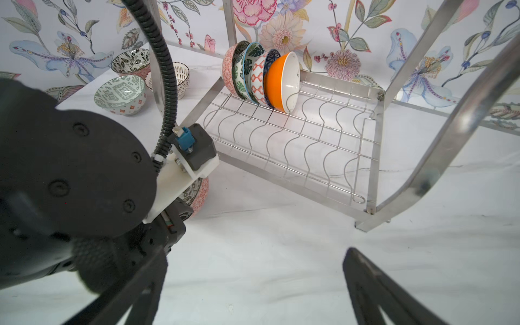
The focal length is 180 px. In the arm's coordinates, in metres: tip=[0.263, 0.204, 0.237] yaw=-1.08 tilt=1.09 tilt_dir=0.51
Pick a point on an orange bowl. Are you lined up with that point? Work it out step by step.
Orange bowl: pixel (280, 81)
Going straight down, the gripper lands at: (258, 280)
Gap right in the image ≈ 0.053 m
Gap up in the image ≈ 0.289 m
Image right, in the arm's axes = (cos(yaw), sin(yaw)) = (cos(-1.08), sin(-1.08)) = (0.471, -0.882)
Image up, in the arm's axes = (-sin(yaw), cos(yaw)) = (0.882, 0.471)
Move = gap right × image right + gap up × image up = 0.053 × (0.471, -0.882) + 0.289 × (0.882, 0.471) = (0.280, 0.089) m
New position = tip + move = (0.263, 0.204) + (0.280, 0.089) = (0.543, 0.293) m
Distance to move = √(0.280² + 0.089²) = 0.294 m
Lined up (within 0.02 m)? 0.294 ≥ 0.02, so no
